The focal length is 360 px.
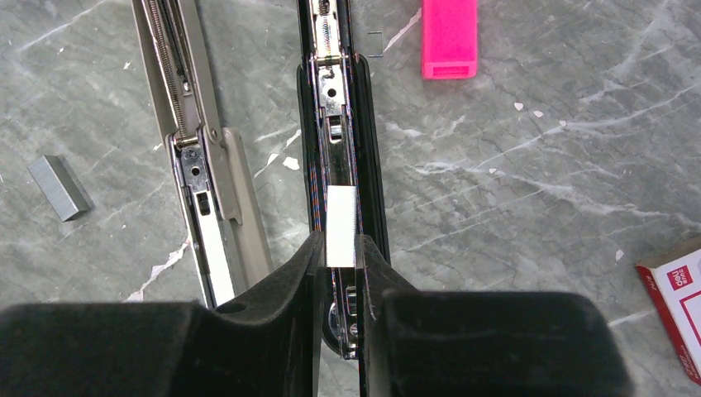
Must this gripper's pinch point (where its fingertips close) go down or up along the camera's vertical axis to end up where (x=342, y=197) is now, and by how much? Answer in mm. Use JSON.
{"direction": "up", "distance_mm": 18}

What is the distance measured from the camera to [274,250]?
0.20 meters

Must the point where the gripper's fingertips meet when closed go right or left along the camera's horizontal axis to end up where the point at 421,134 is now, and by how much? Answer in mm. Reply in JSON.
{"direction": "right", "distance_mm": 39}

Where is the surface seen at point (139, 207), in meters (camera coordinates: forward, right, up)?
(0.198, -0.121, -0.006)

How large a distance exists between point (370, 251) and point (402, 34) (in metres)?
0.12

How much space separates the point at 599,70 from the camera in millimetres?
180

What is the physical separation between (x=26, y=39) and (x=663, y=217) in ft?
1.16

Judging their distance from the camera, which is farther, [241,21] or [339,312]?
[241,21]

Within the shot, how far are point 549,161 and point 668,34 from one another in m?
0.09

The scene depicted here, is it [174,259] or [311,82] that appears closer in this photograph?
[311,82]

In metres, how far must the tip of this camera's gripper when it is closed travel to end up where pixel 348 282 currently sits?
0.02

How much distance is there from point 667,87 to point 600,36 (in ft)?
0.14

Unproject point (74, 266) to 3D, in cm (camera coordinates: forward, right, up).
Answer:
(20.2, -16.1, -4.0)

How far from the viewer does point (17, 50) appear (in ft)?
0.65

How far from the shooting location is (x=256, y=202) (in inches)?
7.60

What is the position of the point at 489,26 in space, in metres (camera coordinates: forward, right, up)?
(0.182, 0.068, 0.087)

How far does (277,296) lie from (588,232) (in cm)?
17.3

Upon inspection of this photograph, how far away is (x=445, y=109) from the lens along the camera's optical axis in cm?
18.6

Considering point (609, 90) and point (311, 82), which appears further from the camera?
point (609, 90)

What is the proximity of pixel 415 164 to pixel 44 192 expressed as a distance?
0.20 meters

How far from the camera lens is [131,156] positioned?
0.645 ft

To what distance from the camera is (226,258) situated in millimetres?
169

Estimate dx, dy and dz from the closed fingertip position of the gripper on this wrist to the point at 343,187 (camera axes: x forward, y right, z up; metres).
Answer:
(0.001, 0.000, 0.023)

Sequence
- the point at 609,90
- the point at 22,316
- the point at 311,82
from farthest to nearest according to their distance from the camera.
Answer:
the point at 609,90
the point at 311,82
the point at 22,316

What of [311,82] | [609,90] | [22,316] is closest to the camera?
[22,316]

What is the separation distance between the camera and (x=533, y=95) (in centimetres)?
18.2

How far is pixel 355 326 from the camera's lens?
15.9cm
